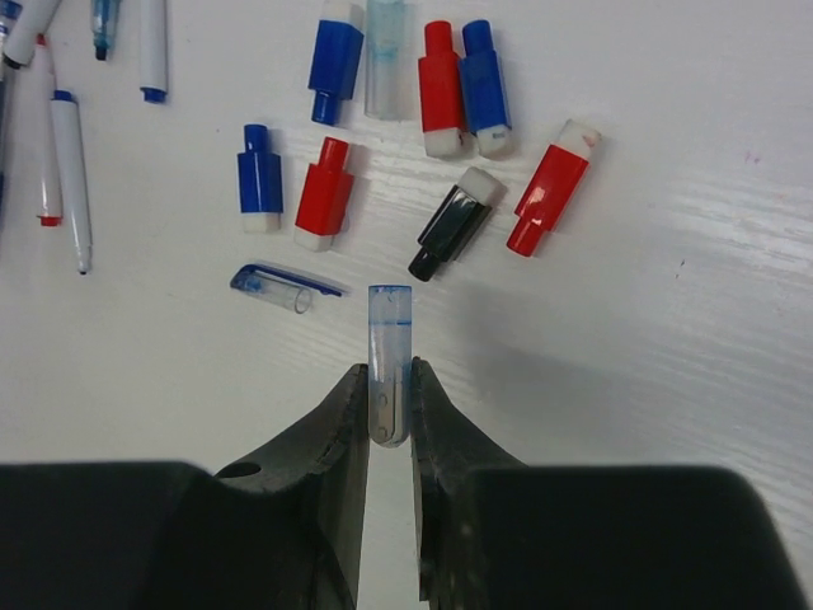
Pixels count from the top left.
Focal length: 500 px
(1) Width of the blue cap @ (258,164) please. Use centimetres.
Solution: roughly 1.5 centimetres
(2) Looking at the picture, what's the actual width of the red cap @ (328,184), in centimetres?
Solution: 1.6 centimetres or so.
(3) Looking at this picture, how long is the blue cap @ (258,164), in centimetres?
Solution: About 3.3 centimetres, I think.
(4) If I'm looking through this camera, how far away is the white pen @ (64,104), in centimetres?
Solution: Its depth is about 22.7 centimetres.
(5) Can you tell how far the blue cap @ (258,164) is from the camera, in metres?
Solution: About 0.187 metres.
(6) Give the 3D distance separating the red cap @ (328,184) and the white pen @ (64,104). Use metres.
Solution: Somewhere around 0.149 metres.
